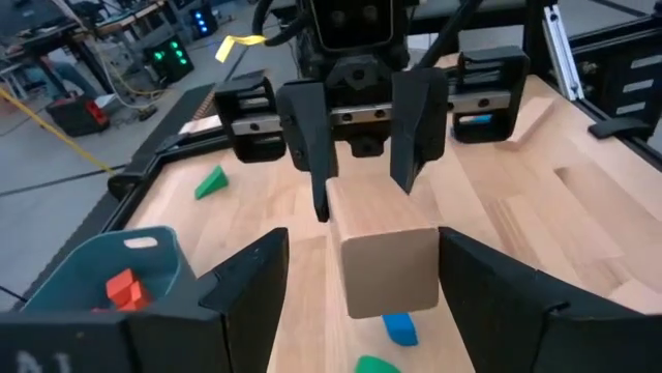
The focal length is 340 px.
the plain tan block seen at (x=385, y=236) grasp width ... 3.1 centimetres.
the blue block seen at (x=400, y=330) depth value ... 27.1 centimetres.
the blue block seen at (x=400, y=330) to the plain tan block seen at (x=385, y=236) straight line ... 20.2 centimetres.
